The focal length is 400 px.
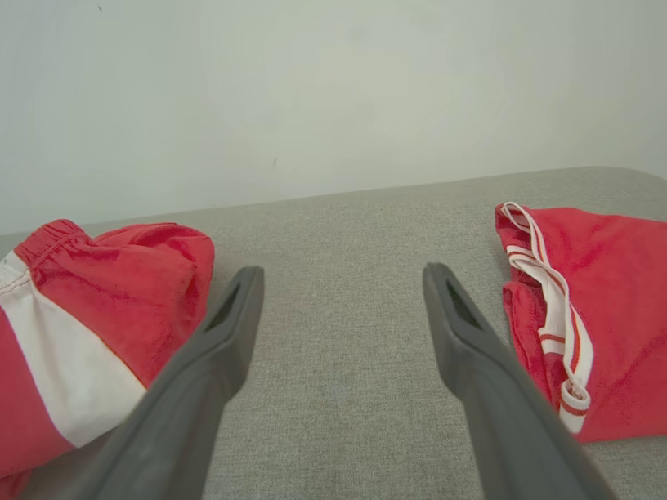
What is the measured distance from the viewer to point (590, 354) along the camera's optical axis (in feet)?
0.616

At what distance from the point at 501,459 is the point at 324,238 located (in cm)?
31.9

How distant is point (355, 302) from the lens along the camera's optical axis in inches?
11.33

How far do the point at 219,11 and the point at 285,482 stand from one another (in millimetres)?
580

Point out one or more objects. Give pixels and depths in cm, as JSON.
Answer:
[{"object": "garment", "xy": [64, 350], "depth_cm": 20.2}]

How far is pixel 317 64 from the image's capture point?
574 millimetres

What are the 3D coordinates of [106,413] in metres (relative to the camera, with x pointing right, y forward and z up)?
(-0.110, 0.193, -0.079)

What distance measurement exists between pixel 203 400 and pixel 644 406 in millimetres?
205

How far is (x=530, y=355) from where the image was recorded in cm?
21.4

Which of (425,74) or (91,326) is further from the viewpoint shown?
(425,74)

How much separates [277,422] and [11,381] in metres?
0.128

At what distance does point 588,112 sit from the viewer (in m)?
0.573

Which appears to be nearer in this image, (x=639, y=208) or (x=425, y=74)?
(x=639, y=208)

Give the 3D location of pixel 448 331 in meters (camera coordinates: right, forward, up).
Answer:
(0.025, 0.084, -0.018)

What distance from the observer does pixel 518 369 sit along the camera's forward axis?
72mm

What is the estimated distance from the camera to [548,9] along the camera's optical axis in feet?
1.693

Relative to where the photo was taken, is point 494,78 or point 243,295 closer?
point 243,295

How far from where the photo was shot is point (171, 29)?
56.7 cm
